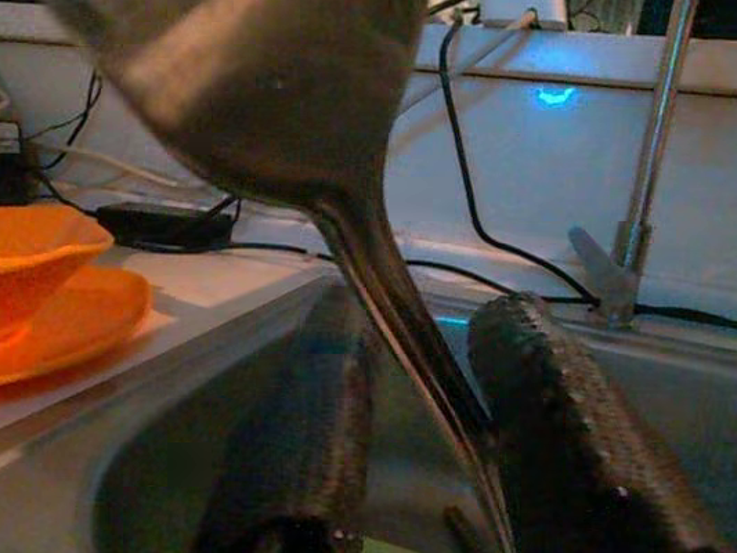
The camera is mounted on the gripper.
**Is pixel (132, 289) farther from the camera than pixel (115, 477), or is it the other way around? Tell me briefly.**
Probably pixel (132, 289).

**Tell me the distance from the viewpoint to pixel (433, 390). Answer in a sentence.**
That's 7.9 centimeters.

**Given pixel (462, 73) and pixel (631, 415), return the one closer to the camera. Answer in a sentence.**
That's pixel (631, 415).

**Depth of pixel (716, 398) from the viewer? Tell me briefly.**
Close to 39.7 centimeters.

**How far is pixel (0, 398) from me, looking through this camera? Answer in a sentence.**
Pixel (0, 398) sits about 26.0 centimeters away.

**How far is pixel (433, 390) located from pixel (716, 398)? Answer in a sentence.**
I get 41.0 centimeters.

